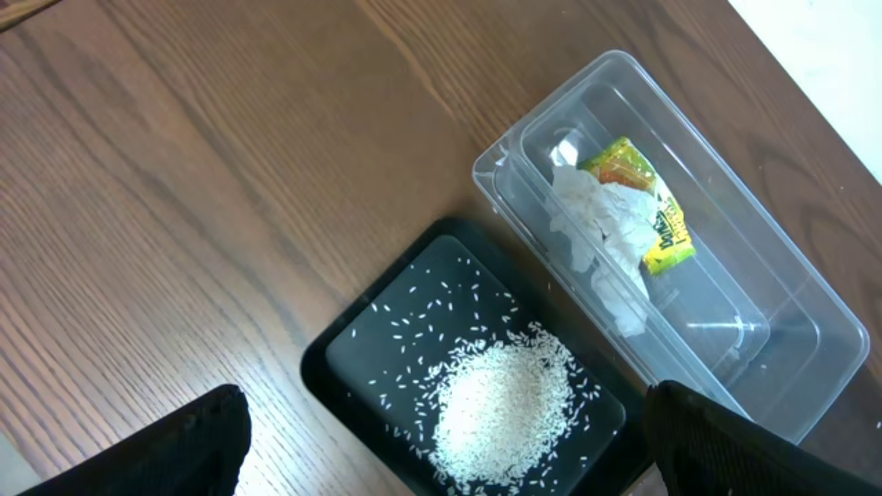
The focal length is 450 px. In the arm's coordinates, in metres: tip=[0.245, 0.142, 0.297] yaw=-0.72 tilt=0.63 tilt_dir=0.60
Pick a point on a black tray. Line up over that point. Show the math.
Black tray: pixel (353, 357)
Spot straight below the gripper: (379, 338)
Error right in the image ≈ -0.022 m
Error up in the image ≈ -0.016 m
Image right, in the arm's axes = (cos(yaw), sin(yaw)) = (cos(-0.72), sin(-0.72)) = (0.752, -0.659)
Image up, in the arm's axes = (-sin(yaw), cos(yaw)) = (0.659, 0.752)
Move = error right · image right + error up · image up = -0.022 · (0.752, -0.659) + (-0.016) · (0.659, 0.752) = (-0.027, 0.002) m
Target = tip + move = (0.245, 0.142) + (-0.027, 0.002) = (0.218, 0.144) m
Length of the move = √((-0.027)² + 0.002²) = 0.027 m
Lined up to begin with (within 0.02 m)? 0.027 ≥ 0.02, so no
